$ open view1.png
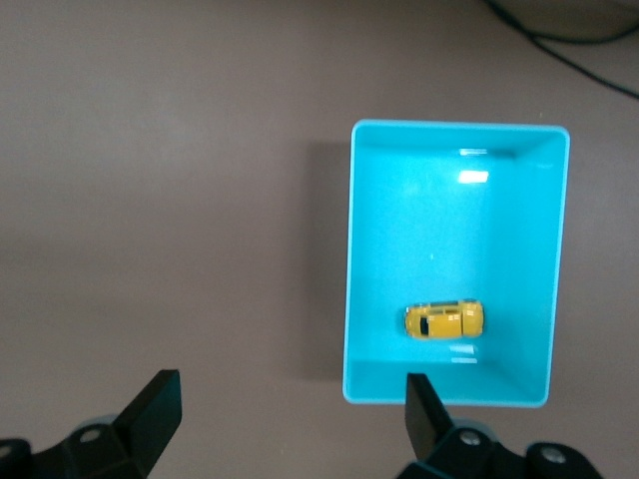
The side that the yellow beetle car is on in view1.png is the right.
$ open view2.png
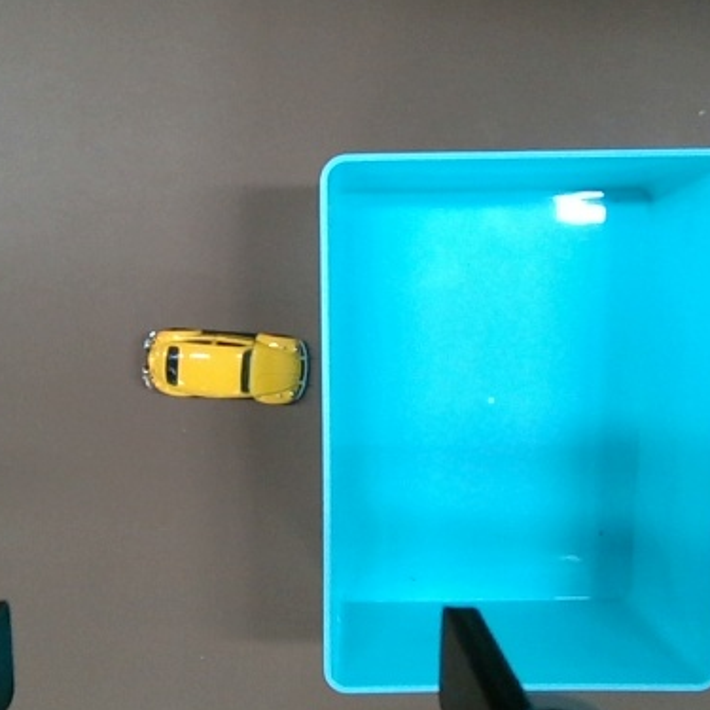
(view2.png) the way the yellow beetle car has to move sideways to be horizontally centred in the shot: right.
